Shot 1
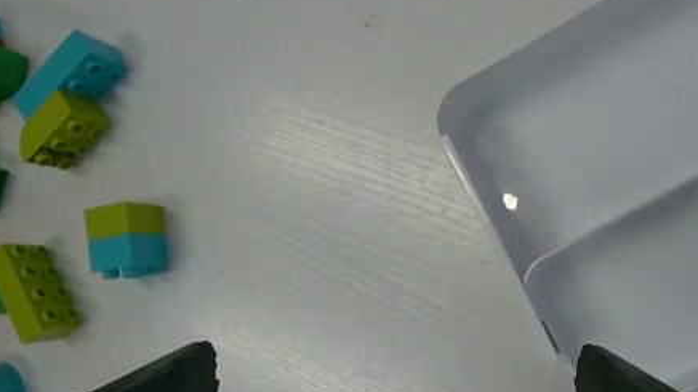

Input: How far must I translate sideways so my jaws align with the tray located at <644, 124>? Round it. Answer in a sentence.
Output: It's 11 centimeters to the right.
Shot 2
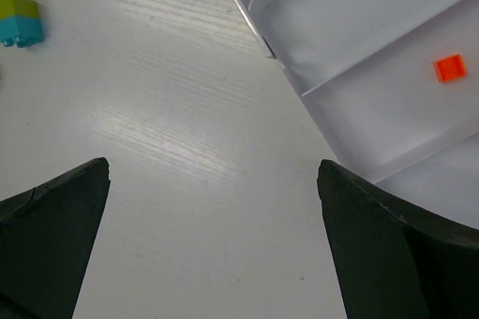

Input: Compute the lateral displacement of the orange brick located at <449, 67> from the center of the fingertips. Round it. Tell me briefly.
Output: Approximately 16 centimeters to the right.
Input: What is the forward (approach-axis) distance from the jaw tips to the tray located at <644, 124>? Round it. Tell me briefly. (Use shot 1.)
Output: 17 centimeters from the fingertips.
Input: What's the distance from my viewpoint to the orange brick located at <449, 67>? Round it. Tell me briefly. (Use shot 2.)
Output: Somewhere near 26 centimeters.
